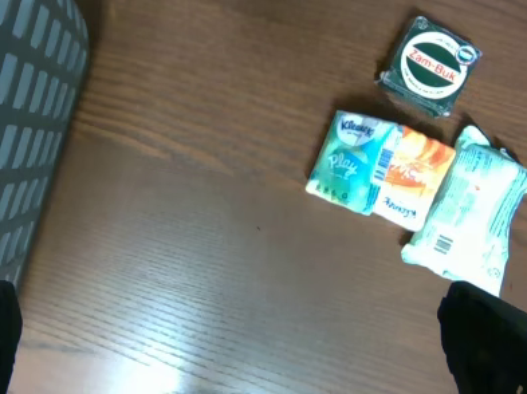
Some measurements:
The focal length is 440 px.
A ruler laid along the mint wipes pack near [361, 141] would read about 7.4 centimetres.
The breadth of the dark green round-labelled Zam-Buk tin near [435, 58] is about 6.3 centimetres.
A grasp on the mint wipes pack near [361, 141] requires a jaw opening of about 5.3 centimetres.
